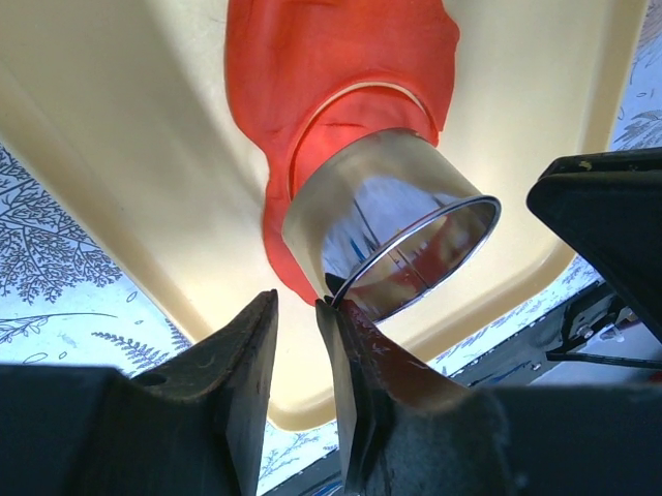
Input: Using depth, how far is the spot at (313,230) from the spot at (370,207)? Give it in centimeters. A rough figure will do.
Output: About 2 cm.
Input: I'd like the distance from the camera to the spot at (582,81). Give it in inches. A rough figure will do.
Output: About 8 in.
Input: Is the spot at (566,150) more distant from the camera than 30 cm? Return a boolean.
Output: False
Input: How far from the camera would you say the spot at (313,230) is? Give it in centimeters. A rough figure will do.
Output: About 14 cm.
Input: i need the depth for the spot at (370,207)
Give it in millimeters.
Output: About 127 mm.
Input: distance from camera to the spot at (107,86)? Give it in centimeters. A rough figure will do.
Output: About 12 cm.
